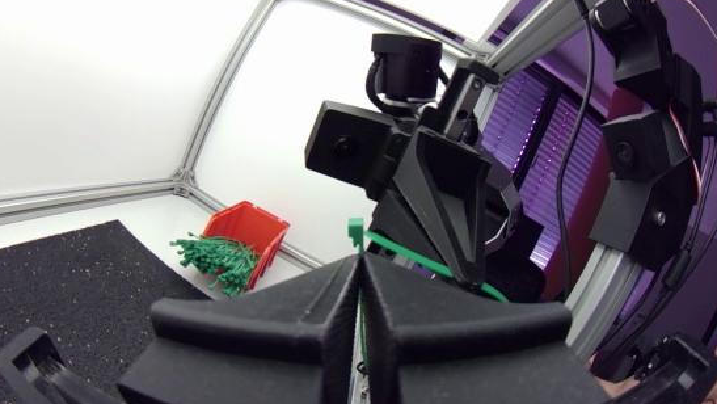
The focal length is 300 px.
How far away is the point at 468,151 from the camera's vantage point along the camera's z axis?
152 mm

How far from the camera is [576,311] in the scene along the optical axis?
14.5 centimetres

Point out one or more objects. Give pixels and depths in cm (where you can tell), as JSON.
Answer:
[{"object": "red box", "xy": [253, 227], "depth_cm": 75.1}, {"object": "strand", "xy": [410, 256]}]

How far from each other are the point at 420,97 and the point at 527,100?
2600 millimetres

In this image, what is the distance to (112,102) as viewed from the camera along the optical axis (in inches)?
18.34

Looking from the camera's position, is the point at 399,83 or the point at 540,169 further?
the point at 540,169

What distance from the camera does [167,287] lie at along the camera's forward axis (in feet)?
1.462

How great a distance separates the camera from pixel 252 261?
57.4 cm

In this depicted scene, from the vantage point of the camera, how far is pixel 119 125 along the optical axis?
1.716 ft

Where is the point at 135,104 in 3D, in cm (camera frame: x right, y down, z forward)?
(-54.1, -22.5, 54.3)

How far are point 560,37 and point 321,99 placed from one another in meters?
0.642

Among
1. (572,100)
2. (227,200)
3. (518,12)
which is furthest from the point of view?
(572,100)

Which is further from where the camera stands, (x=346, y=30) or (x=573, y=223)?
(x=573, y=223)

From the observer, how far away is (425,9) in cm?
64.6

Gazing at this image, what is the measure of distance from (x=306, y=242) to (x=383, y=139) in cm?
72.9

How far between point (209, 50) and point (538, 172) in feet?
8.590

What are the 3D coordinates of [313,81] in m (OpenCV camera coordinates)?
(-0.131, -0.348, 0.809)

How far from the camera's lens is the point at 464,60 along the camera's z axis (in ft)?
0.479
